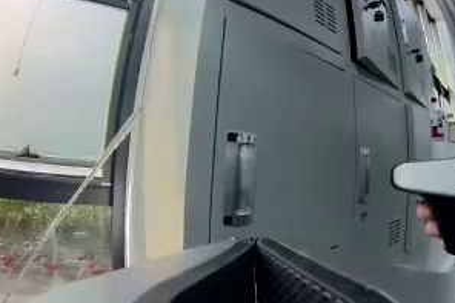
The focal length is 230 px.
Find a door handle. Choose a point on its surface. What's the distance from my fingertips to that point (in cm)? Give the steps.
Where the fingertips would meet: at (263, 235), depth ≈ 11.0 cm
Door handle: at (239, 177), depth ≈ 27.0 cm
Ahead = object depth − fingertip depth = 27.0 − 11.0 = 16.0 cm
Right of the fingertips ≈ -1.8 cm
Down from the fingertips ≈ 0.4 cm
Straight-line distance = √(ahead² + right² + down²) = √(16.0² + (-1.8)² + 0.4²) = 16.1 cm
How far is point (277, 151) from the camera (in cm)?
30.8
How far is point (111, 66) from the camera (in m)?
0.841
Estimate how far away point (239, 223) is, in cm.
26.1
